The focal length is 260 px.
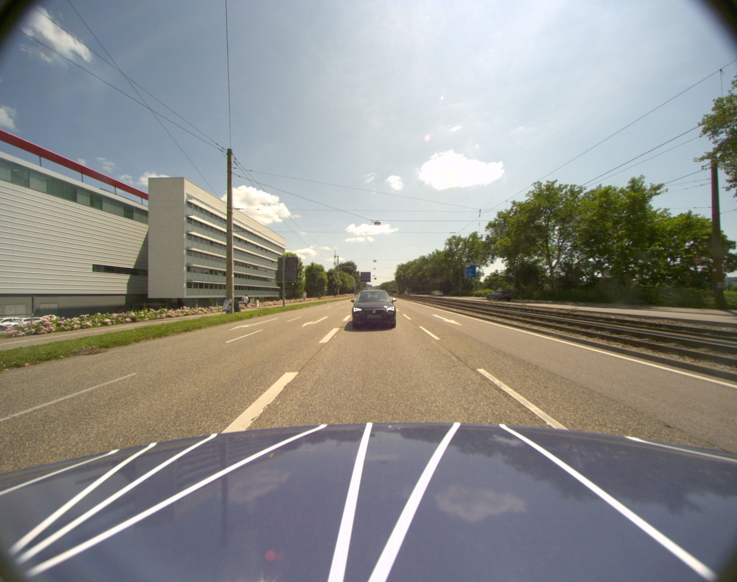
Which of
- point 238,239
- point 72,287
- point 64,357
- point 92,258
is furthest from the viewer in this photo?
point 238,239

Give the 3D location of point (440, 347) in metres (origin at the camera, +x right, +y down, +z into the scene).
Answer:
(2.01, 1.53, 7.35)

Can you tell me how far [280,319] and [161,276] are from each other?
170ft

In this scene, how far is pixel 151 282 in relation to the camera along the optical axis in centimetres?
5309

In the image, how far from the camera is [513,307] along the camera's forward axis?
22.6 m

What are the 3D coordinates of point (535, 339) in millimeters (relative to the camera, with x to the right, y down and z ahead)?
(5388, 1478, 8416)

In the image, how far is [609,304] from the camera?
25.4m

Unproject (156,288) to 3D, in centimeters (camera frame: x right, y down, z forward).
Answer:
(-4372, -115, 5307)

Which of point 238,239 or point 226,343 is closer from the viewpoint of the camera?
point 226,343

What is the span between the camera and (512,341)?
8.33 meters

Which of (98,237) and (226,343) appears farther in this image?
(98,237)

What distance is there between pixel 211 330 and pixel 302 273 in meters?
30.1

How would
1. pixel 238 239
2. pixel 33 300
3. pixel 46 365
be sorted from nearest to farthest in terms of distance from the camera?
pixel 46 365
pixel 33 300
pixel 238 239

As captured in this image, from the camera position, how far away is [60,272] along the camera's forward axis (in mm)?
45932

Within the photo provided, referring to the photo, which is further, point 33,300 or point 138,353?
point 33,300

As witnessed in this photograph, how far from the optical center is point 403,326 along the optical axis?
11.9 meters

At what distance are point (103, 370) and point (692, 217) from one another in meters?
40.4

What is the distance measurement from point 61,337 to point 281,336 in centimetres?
882

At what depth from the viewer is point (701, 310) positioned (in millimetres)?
18460

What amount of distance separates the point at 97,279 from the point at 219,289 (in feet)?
69.9

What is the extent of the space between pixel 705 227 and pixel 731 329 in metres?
22.8

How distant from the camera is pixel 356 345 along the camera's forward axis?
313 inches

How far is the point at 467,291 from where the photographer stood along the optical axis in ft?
218
